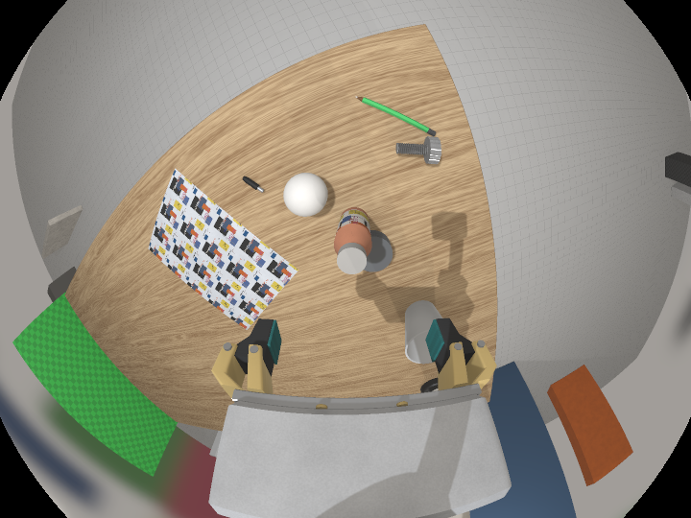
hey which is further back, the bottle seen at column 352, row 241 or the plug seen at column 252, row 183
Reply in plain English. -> The plug is further away.
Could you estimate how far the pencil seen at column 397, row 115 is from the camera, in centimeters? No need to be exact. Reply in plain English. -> Roughly 28 centimeters from the viewpoint.
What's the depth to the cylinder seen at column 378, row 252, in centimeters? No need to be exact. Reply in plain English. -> 35 centimeters, roughly.
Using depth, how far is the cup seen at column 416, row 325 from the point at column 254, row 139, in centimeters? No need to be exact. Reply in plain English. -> Approximately 38 centimeters.
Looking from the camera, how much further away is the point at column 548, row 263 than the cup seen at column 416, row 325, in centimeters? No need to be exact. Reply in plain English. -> Close to 68 centimeters.
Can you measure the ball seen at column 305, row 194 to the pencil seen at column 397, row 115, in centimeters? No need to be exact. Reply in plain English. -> Just about 17 centimeters.
